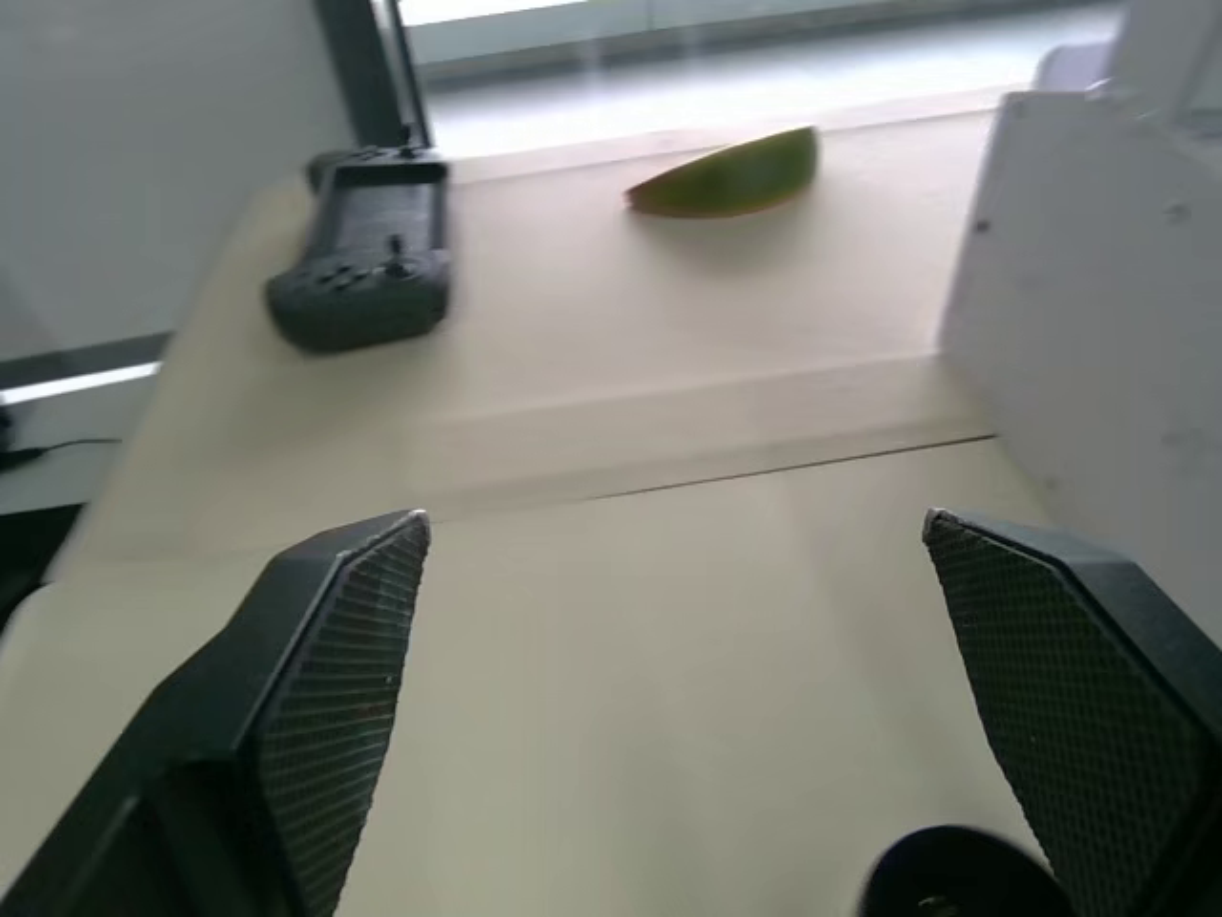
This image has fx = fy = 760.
- the green wedge breadth: 4 centimetres
- the green wedge measured length: 12 centimetres
- the green wedge or the compact in front: The compact
